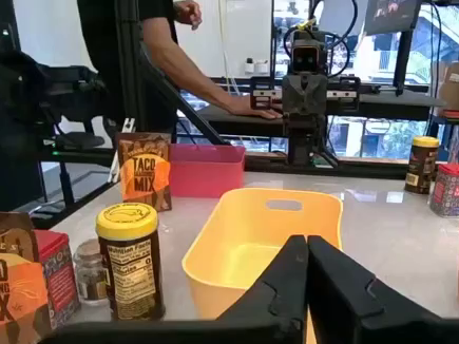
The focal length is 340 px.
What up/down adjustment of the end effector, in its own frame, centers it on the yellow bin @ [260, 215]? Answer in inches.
The TCP, moving up or down in the tool frame to center on the yellow bin @ [260, 215], needs to go 5.3 inches down.
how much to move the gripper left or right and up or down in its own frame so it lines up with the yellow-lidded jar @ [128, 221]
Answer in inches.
Aligning the claw with the yellow-lidded jar @ [128, 221] in the gripper's frame takes 5.2 inches to the left and 2.5 inches down.
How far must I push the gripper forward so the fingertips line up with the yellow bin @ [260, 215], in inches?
Counting only the direction the gripper points, the yellow bin @ [260, 215] is ahead of the jaw tips by 12.6 inches.
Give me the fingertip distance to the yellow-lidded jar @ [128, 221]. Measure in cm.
From the end effector fingertips to the yellow-lidded jar @ [128, 221] it is 21.4 centimeters.
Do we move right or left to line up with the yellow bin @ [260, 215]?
The lateral correction needed for the yellow bin @ [260, 215] is to the left.
